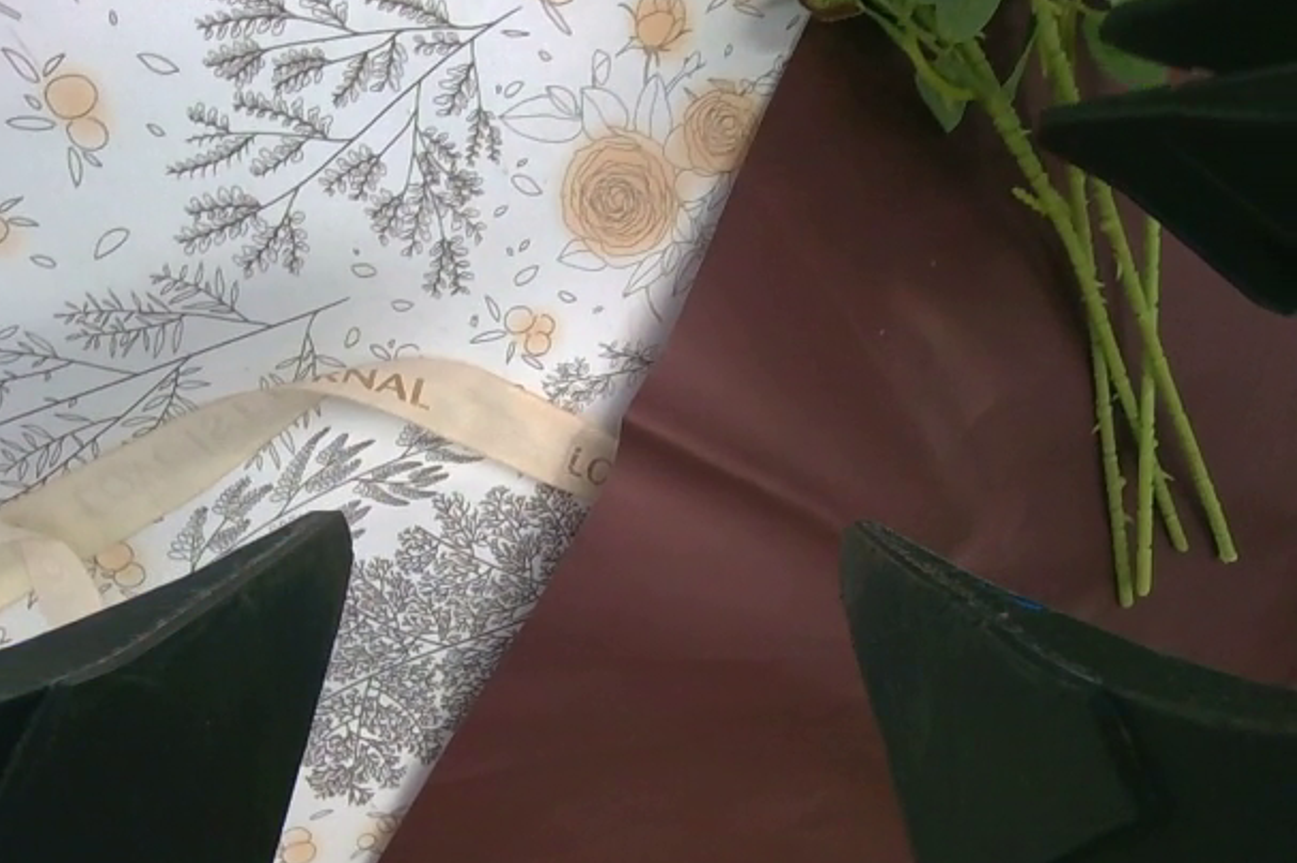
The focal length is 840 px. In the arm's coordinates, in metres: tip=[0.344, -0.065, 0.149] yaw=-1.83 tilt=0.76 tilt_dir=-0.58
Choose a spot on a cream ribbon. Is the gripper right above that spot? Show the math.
Cream ribbon: at (28, 547)
Going straight down, the gripper lands at: (484, 428)
Error right in the picture ≈ -0.127 m
Error up in the picture ≈ -0.028 m
Picture right, in the arm's axes = (cos(yaw), sin(yaw)) = (cos(-1.83), sin(-1.83)) = (-0.256, -0.967)
Picture up, in the arm's axes = (-sin(yaw), cos(yaw)) = (0.967, -0.256)
Move = error right × picture right + error up × picture up = -0.127 × (-0.256, -0.967) + (-0.028) × (0.967, -0.256) = (0.005, 0.130) m
Goal = tip + move = (0.344, -0.065) + (0.005, 0.130) = (0.349, 0.065) m
Distance to move = √(0.005² + 0.130²) = 0.130 m
Lined up (within 0.02 m)? 0.130 ≥ 0.02, so no
